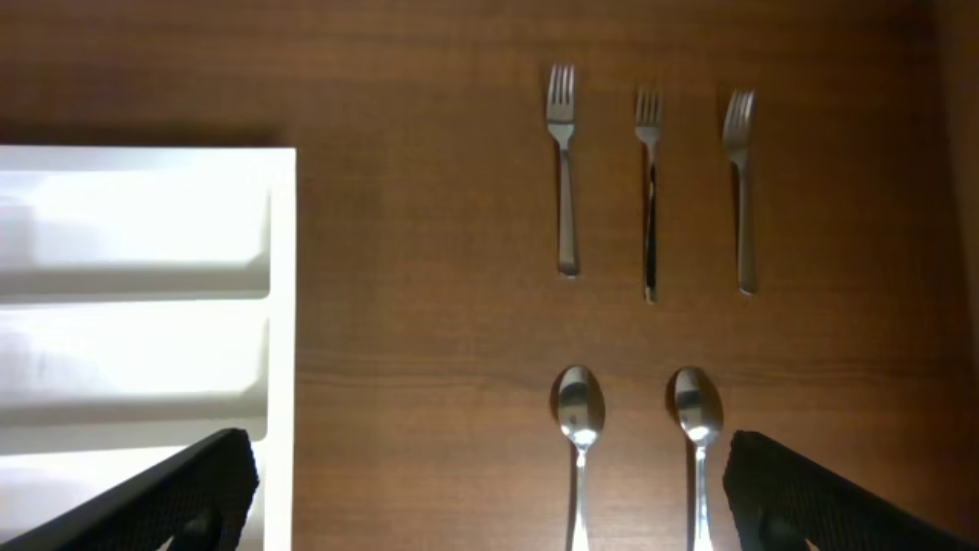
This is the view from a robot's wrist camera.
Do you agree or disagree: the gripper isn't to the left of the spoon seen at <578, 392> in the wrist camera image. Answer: disagree
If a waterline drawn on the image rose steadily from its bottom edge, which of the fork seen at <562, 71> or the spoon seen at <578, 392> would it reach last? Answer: the fork
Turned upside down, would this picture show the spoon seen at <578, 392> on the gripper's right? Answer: no
